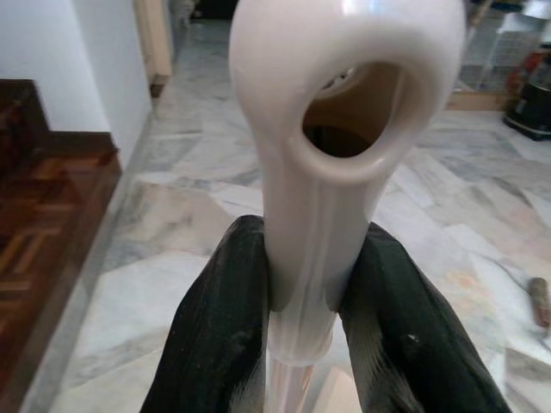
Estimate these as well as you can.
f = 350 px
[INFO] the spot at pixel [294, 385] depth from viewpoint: 13 centimeters
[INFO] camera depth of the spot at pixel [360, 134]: 6 centimeters
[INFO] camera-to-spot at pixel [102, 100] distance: 108 centimeters
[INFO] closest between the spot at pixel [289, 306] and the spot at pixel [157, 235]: The spot at pixel [289, 306]
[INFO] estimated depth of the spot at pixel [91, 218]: 95 centimeters
